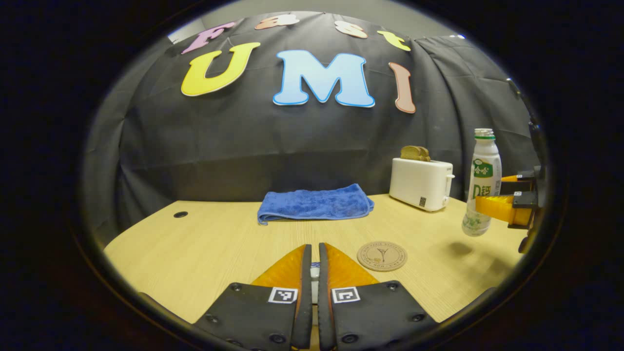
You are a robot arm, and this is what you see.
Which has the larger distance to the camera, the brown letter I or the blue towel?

the brown letter I

